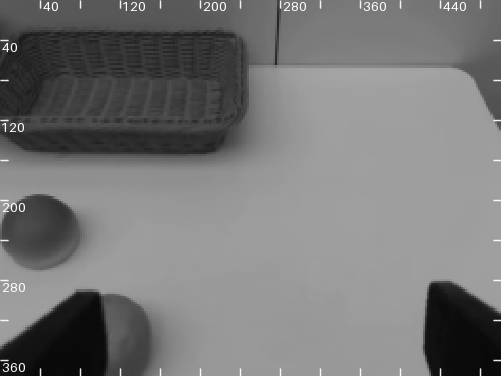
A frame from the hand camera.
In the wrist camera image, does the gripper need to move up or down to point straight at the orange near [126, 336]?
Down
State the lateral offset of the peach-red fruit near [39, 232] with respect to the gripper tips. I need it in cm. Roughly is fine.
Left 18 centimeters
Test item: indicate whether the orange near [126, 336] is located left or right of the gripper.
Left
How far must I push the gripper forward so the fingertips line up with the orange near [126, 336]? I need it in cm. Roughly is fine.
18 centimeters
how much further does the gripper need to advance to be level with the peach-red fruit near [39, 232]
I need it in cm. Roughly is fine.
28 centimeters
